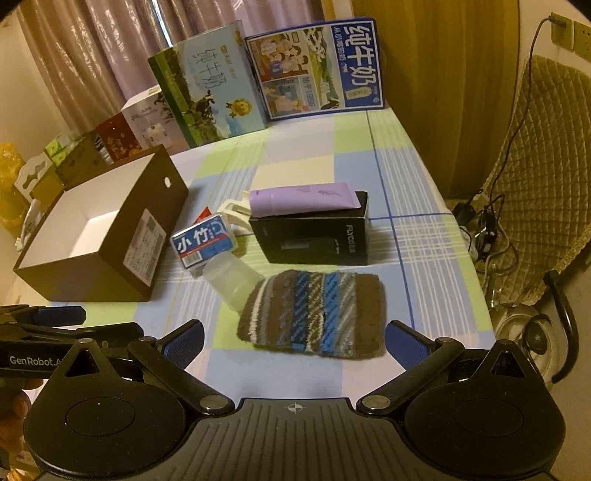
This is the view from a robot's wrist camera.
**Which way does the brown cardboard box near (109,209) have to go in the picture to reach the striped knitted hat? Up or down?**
down

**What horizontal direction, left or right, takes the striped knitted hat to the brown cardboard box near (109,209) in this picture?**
left

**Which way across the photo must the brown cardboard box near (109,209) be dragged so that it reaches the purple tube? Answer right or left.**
right

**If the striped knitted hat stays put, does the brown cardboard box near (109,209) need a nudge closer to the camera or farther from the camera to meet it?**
closer

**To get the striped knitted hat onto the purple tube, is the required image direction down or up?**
up

